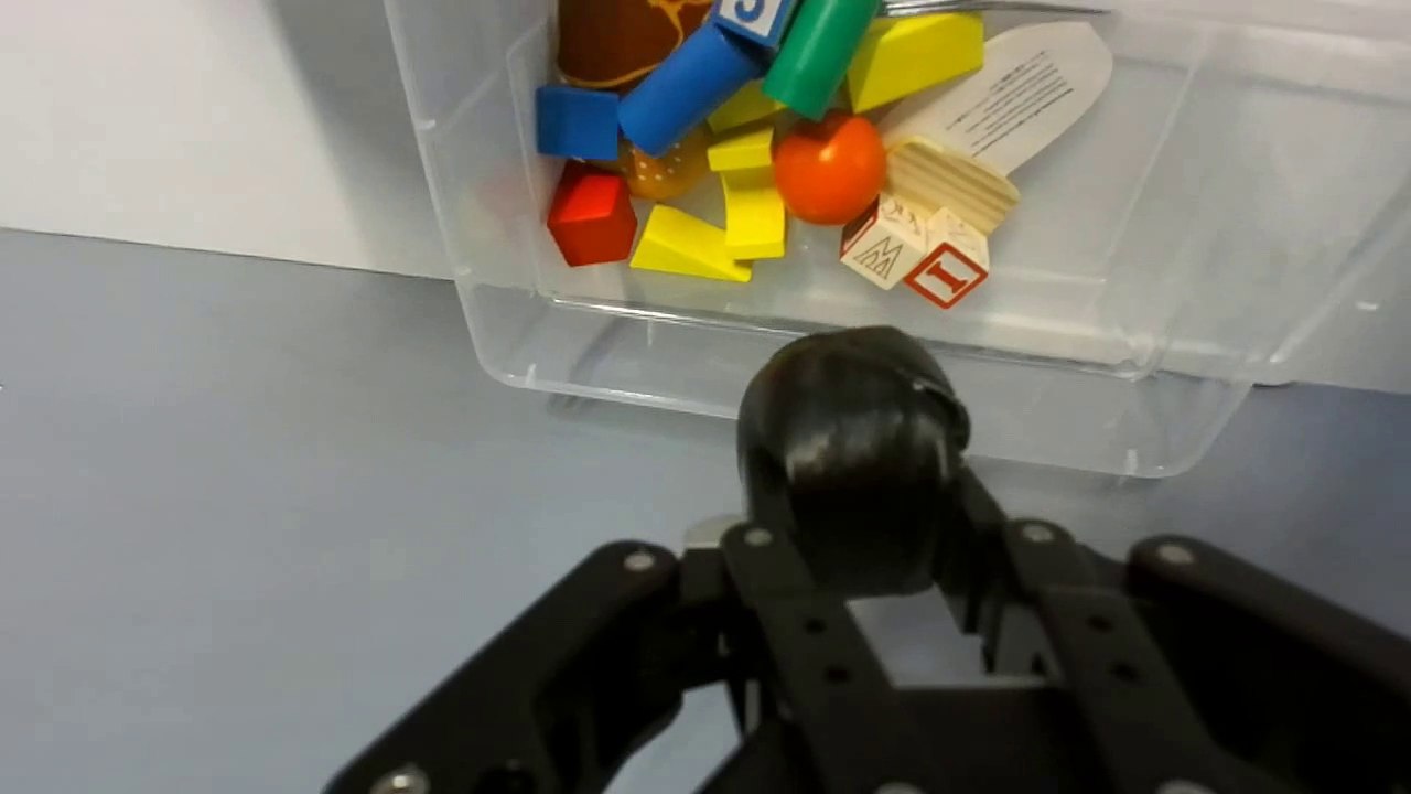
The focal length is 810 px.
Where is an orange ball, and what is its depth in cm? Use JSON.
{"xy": [830, 156], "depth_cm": 35.8}
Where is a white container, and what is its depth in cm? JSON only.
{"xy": [1217, 196], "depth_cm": 39.1}
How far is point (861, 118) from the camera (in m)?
0.361
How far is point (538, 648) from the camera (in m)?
0.099
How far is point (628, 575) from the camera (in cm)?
11.4
